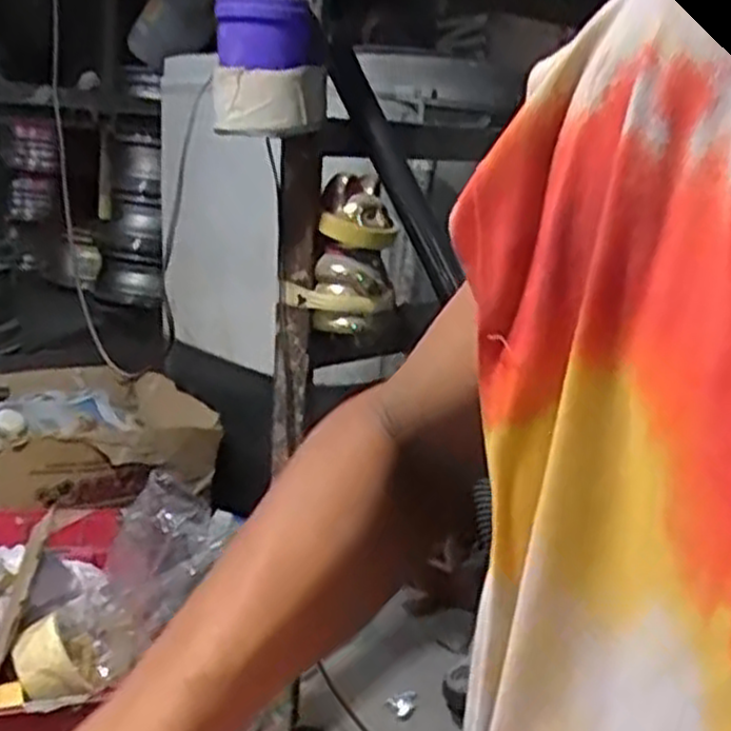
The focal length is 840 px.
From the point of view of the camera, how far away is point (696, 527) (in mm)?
217

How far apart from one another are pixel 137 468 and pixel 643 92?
109.9 centimetres

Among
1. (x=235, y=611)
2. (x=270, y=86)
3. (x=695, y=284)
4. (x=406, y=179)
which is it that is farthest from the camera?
(x=406, y=179)

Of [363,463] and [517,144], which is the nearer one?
[517,144]

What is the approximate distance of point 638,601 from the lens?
0.813 feet

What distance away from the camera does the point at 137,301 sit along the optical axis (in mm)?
2498

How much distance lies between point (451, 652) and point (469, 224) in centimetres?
93.9

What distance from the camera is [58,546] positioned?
3.583 ft

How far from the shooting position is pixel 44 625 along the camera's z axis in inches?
34.60

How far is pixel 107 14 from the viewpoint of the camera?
150.7 centimetres

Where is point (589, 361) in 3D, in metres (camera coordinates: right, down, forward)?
(0.069, -0.001, 0.256)

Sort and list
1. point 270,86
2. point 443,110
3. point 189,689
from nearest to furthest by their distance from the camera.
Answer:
point 189,689 < point 270,86 < point 443,110

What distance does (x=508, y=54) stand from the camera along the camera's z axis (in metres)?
1.564

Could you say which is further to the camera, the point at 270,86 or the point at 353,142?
the point at 353,142

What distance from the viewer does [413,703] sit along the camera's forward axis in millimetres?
1066

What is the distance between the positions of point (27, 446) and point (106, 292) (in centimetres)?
126.8

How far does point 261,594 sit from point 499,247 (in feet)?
0.560

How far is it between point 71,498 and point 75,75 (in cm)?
69.9

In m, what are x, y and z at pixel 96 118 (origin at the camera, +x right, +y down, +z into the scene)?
(-0.476, -0.437, 1.478)

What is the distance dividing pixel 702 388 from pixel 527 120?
0.118m

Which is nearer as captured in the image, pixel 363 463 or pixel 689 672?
pixel 689 672

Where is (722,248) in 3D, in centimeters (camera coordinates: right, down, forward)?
(9.1, -3.0, 21.5)

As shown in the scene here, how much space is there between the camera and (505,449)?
30.7 cm
